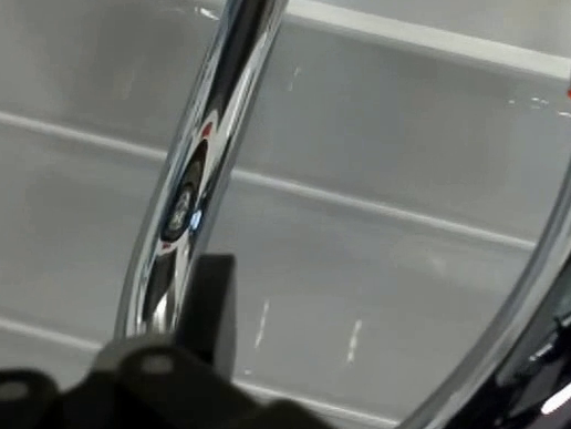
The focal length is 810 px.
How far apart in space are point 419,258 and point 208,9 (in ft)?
0.598

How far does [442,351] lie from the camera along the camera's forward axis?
391 mm

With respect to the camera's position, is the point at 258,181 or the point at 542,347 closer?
the point at 542,347

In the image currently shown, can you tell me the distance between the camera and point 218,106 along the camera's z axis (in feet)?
1.147

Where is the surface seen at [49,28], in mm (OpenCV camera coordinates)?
(-129, -102, 445)

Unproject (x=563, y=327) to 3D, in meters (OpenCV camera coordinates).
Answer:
(0.054, 0.022, 0.157)

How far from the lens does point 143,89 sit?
17.08 inches

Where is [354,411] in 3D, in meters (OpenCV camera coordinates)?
(0.032, 0.092, 0.381)

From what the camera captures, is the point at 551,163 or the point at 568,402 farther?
the point at 551,163

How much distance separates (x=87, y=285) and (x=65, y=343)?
2.9 cm

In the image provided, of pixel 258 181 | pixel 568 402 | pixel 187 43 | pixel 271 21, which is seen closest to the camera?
pixel 568 402

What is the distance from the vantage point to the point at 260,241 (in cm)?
40.6

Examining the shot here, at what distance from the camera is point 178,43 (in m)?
0.445

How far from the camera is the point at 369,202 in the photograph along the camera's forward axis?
1.364 ft

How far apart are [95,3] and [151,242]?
18.4 cm

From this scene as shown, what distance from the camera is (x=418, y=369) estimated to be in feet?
1.271

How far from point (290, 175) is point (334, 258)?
50 mm

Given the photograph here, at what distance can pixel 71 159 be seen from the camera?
1.371 ft

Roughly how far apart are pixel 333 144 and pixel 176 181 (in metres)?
0.116

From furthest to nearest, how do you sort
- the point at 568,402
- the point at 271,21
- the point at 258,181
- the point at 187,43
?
the point at 187,43
the point at 258,181
the point at 271,21
the point at 568,402

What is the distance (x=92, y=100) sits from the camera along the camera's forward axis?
1.412ft

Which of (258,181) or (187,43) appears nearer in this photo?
(258,181)

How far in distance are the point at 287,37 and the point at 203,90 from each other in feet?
0.366
